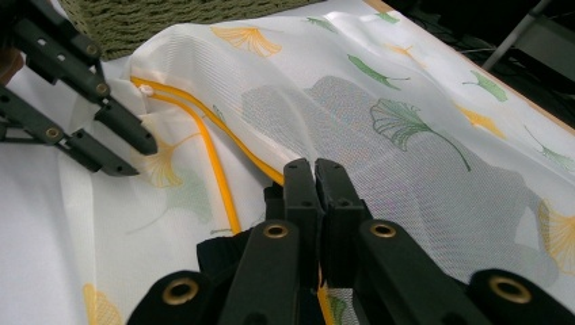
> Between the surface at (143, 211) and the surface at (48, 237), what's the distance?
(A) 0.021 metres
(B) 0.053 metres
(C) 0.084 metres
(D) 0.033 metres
B
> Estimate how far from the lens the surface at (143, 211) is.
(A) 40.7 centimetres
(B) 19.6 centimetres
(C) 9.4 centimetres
B
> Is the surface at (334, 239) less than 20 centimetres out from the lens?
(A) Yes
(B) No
A
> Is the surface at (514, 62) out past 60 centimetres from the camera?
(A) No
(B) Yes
B
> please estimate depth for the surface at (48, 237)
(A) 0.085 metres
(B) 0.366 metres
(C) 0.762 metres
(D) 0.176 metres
D
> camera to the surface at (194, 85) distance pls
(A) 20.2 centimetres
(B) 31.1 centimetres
A
